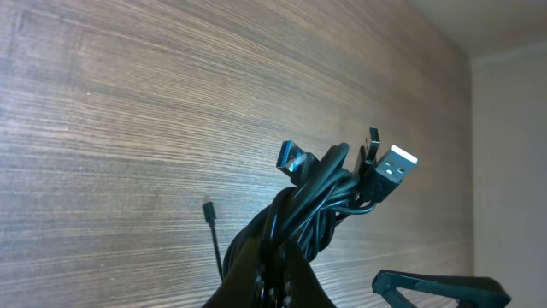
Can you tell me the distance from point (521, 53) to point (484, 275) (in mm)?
596

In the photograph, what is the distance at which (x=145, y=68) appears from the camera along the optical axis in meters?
0.254

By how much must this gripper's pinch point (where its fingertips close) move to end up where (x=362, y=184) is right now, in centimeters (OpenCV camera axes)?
(4.4, -1.9, 4.0)

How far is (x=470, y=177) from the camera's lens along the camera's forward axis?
0.753 meters

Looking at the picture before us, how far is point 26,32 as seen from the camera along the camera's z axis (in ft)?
0.667

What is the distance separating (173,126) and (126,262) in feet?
0.417

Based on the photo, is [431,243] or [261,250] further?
[431,243]

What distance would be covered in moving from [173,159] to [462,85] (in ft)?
2.631

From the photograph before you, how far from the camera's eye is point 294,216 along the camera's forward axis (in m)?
0.103

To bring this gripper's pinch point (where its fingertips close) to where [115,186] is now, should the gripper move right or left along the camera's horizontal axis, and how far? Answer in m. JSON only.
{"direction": "left", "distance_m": 0.134}

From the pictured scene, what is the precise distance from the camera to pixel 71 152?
21.6 cm

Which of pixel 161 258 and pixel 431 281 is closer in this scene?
pixel 431 281

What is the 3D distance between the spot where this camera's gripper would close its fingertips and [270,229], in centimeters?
0.8

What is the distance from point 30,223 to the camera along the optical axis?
0.199 meters

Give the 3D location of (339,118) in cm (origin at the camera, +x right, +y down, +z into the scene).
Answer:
(9.9, -5.5, 42.1)

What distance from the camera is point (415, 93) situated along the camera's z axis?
1.888ft

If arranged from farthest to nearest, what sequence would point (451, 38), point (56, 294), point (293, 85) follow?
point (451, 38)
point (293, 85)
point (56, 294)

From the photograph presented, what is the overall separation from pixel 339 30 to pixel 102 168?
379mm

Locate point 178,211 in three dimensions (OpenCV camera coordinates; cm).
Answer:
(-9.2, 5.5, 26.5)

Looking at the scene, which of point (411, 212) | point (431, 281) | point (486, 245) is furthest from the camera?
point (486, 245)

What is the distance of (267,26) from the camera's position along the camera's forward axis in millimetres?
343

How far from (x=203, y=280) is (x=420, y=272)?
47.1cm

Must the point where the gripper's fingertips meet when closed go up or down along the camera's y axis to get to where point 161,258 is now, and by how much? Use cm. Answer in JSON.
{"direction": "down", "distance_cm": 6.2}

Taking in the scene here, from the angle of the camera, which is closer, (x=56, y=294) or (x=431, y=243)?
(x=56, y=294)

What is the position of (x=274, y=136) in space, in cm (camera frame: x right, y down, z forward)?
(0.1, -2.2, 34.2)

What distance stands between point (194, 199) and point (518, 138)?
0.836 meters

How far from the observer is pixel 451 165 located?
0.674 m
